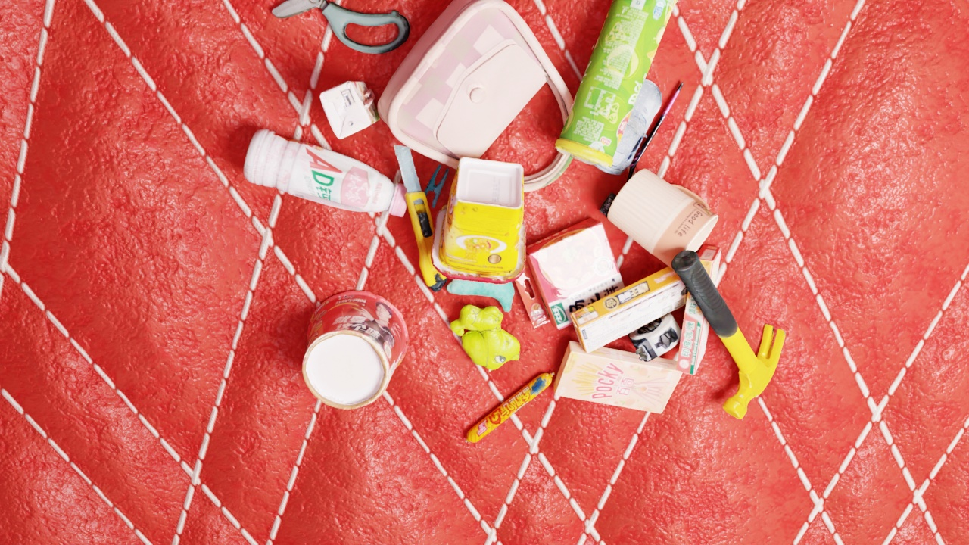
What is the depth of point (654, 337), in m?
0.910
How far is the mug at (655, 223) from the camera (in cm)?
85.6
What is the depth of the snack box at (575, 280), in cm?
90.1
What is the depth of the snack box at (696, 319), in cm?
90.8
